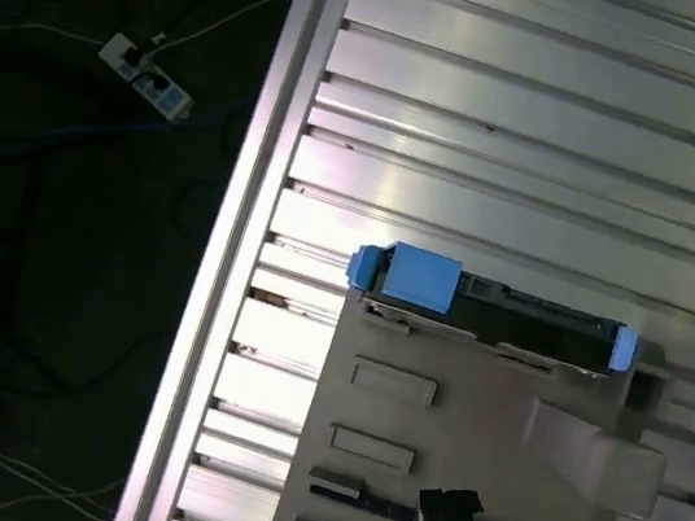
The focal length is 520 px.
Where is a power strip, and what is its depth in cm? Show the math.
Position in the image: (143, 78)
Edge pixels: (107, 40), (187, 115)
Size in pixels = sqrt((187 - 107)^2 + (115 - 40)^2) = 110 px
Physical size ≈ 24.2 cm
Depth = focal length * physical size / size in pixels = 520 * 24.2 / 110 = 114.4 cm
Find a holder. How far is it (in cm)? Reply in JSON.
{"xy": [441, 415], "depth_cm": 33.9}
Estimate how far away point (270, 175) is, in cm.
35.3
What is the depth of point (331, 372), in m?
0.341
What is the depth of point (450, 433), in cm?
33.9
